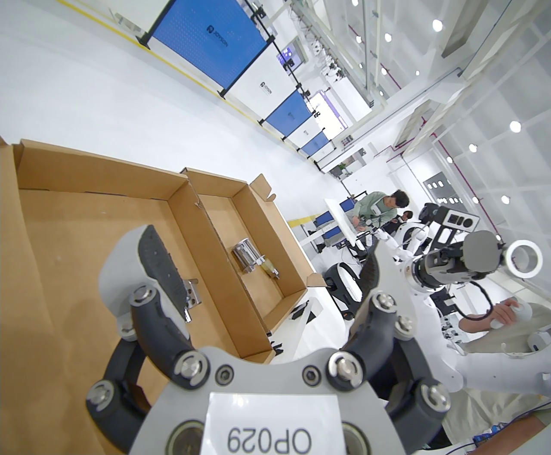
which is deeper the surface at (x=178, y=44) or the surface at (x=116, y=48)
The surface at (x=178, y=44).

Range to the surface at (x=91, y=94)? (Unit: feet)
4.0 ft.

Between the surface at (x=100, y=47) and the surface at (x=428, y=144), which is further from where the shot was taken?
The surface at (x=428, y=144).

